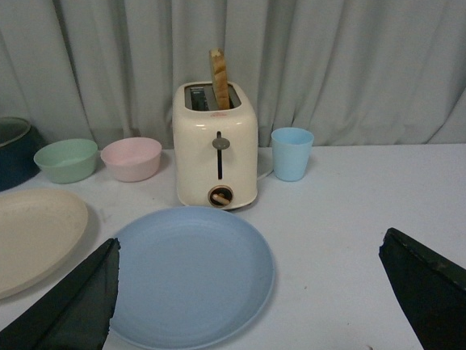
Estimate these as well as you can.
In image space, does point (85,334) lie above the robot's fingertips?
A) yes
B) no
B) no
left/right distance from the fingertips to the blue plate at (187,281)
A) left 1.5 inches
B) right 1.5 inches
A) left 1.5 inches
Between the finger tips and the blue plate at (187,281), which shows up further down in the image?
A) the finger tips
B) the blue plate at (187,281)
B) the blue plate at (187,281)
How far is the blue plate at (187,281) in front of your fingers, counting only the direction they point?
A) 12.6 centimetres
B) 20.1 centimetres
B) 20.1 centimetres
